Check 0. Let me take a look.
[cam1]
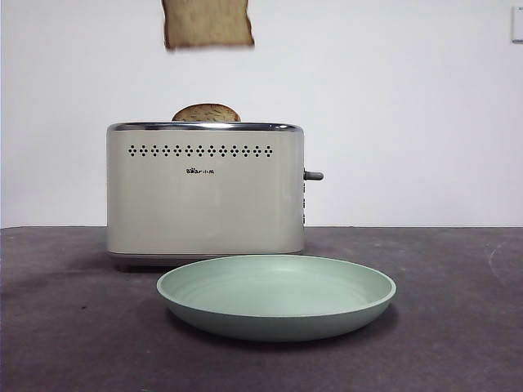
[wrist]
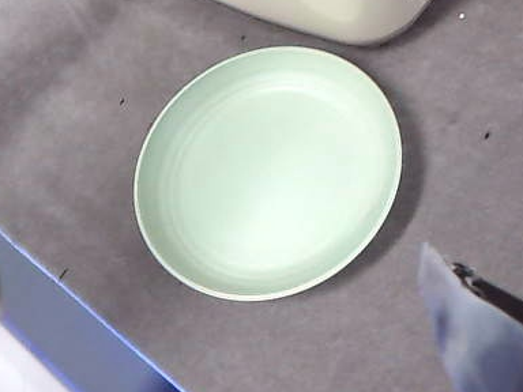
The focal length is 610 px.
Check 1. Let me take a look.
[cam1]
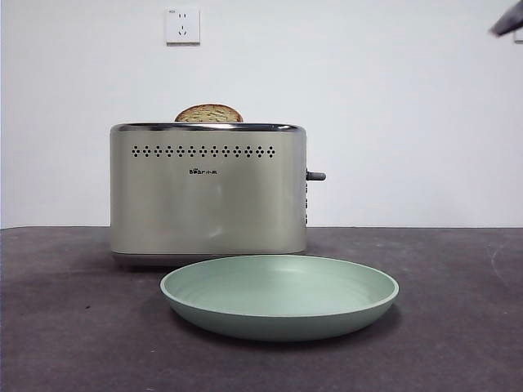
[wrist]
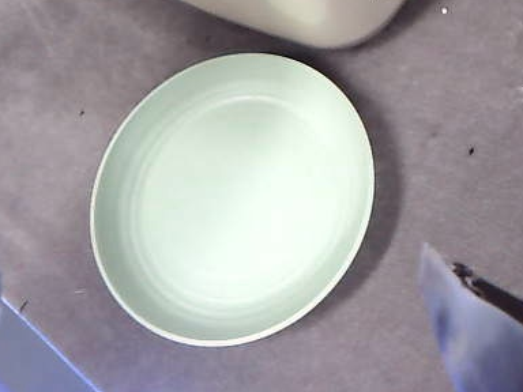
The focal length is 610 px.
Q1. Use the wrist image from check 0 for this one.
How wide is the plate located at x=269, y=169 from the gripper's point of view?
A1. about 0.196 m

